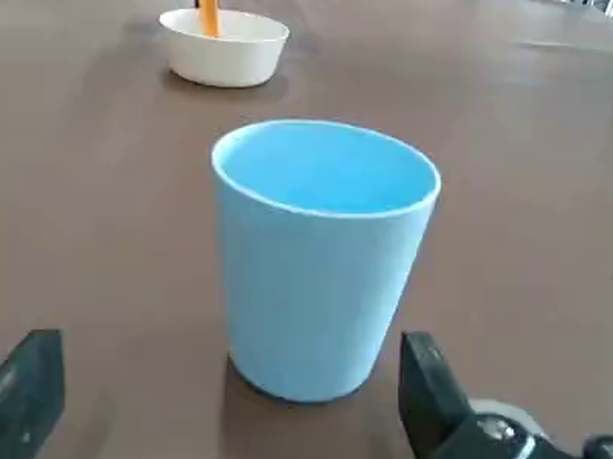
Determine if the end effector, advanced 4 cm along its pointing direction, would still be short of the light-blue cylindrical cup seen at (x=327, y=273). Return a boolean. false
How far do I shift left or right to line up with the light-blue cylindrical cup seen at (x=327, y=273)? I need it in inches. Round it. right: 1 in
